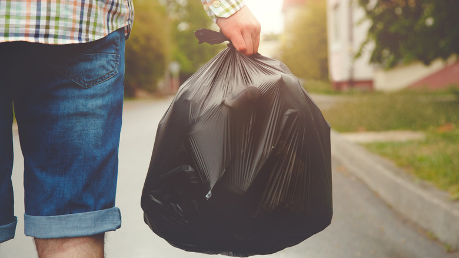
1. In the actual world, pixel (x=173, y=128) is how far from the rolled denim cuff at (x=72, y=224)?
approximately 379 mm
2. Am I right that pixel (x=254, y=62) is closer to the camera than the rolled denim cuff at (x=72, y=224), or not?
no
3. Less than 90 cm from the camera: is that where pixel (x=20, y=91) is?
no
